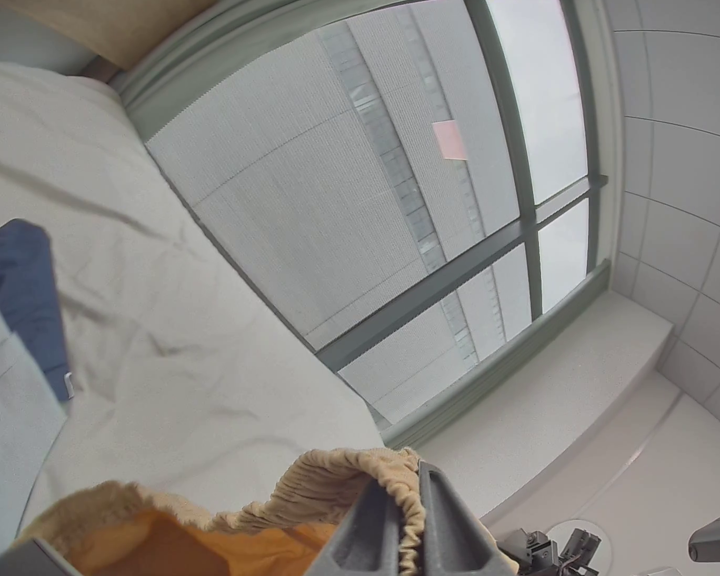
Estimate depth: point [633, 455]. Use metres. I'd say 1.40 metres.
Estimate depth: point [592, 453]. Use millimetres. Roughly 1647 millimetres.
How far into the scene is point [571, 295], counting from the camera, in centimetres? I'd say 193 centimetres.
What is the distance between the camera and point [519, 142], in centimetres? Its depth is about 137 centimetres.
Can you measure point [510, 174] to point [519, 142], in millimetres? Roughly 206 millimetres in a straight line.
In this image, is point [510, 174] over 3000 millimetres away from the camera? no
